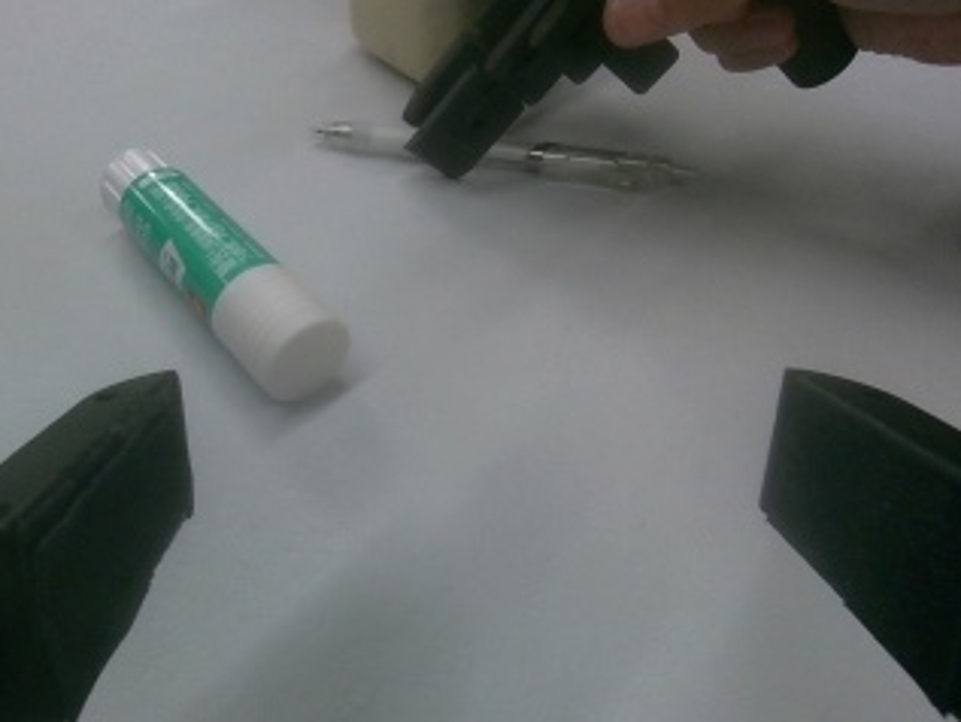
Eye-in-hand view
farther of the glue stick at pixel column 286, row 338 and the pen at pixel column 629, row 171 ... The pen.
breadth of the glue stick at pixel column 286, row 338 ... 1 inch.
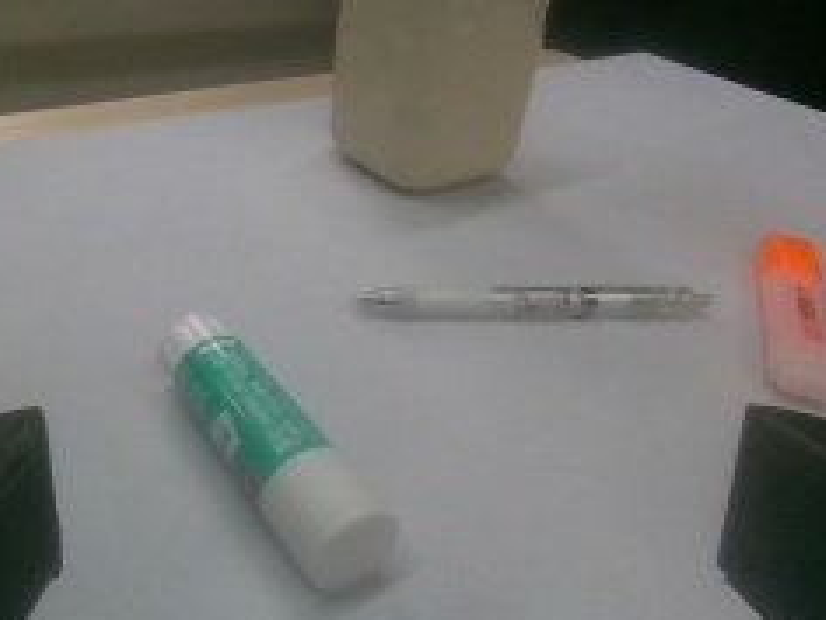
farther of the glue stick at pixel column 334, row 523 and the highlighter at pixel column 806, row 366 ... The highlighter.
